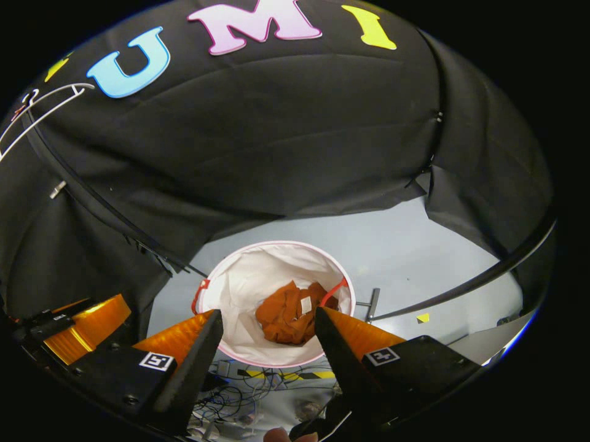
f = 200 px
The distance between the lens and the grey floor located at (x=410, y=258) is 0.864 metres.
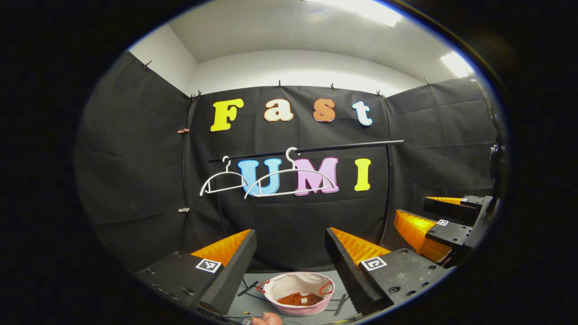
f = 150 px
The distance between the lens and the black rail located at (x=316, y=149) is 0.526 metres.
